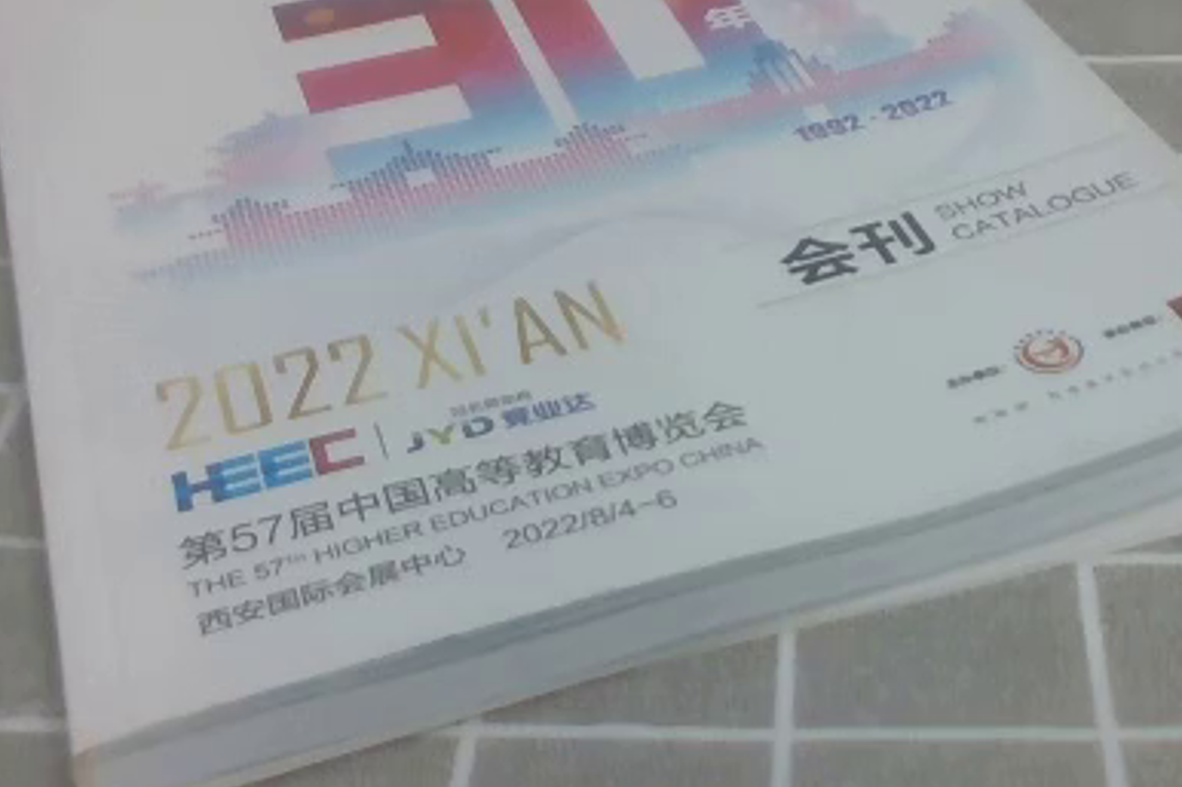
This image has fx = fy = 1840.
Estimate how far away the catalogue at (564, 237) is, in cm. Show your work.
True span ≈ 21.1 cm
Edge pixels: (25, 365), (1125, 106)
Span in pixels = √((1125 - 25)² + (365 - 106)²) = 1130 px
Depth = focal length · true span / span in pixels = 1840 · 21.1 / 1130 = 34.4 cm
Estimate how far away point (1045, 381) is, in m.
0.306
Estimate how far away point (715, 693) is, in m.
0.281
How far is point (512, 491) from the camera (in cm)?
29.4
